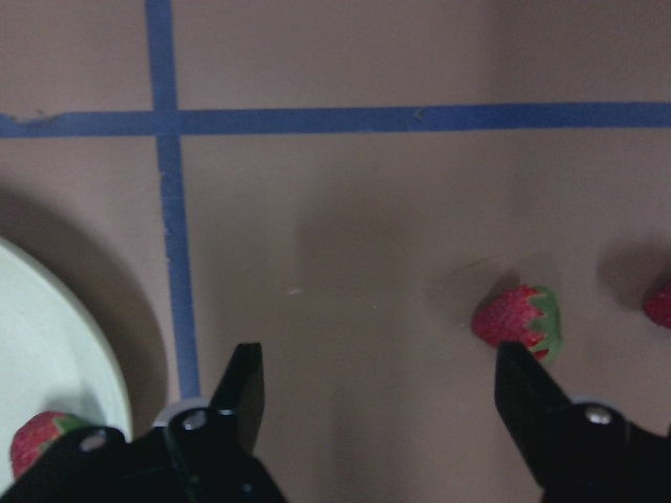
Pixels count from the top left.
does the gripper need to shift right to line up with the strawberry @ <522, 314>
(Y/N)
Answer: Y
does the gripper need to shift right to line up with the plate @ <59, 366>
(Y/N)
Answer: N
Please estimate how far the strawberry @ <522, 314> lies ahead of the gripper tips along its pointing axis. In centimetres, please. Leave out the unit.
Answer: 4
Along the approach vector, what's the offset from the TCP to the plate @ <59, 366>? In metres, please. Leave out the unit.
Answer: 0.05
